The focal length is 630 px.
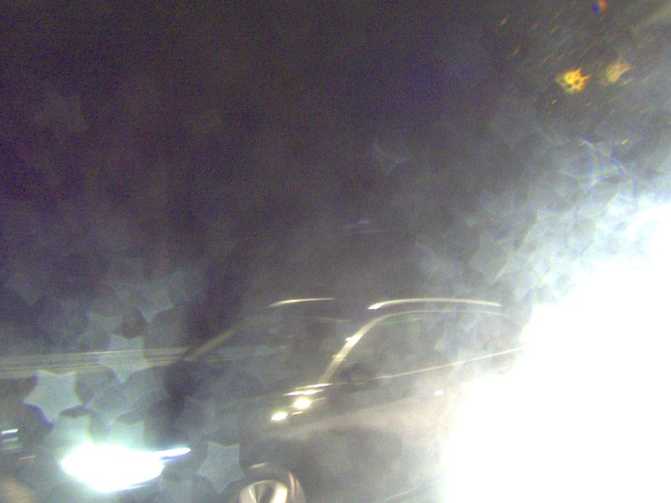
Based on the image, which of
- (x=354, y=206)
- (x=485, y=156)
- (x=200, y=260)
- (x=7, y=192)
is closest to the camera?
(x=7, y=192)

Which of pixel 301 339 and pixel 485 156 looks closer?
pixel 301 339

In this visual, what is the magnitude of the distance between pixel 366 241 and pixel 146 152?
27.2 feet

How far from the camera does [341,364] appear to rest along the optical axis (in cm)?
502

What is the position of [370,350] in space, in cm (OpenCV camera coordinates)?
(24, 69, 458)

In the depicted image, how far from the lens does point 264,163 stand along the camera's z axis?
18.2 metres

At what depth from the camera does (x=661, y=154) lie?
127 ft

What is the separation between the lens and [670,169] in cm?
3401

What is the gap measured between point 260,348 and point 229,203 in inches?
580

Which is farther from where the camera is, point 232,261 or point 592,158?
point 592,158

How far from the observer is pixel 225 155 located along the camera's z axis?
1629 cm

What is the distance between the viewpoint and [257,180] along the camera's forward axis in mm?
17392

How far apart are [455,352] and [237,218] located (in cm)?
1404

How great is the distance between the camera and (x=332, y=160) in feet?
67.3

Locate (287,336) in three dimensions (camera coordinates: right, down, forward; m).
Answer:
(-0.29, 0.50, 3.79)

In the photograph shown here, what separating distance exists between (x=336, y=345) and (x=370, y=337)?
1.99ft

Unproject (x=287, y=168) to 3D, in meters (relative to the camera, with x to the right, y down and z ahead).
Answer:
(-1.55, -2.53, 20.07)

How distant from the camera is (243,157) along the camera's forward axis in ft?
63.4

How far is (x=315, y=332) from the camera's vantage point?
390 centimetres

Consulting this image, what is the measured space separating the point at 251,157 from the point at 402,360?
50.0ft

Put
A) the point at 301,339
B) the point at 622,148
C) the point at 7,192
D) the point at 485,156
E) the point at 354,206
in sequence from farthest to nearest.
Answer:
the point at 622,148 > the point at 485,156 > the point at 354,206 > the point at 7,192 > the point at 301,339

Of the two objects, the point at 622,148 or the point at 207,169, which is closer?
the point at 207,169

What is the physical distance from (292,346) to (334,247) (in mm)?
14546
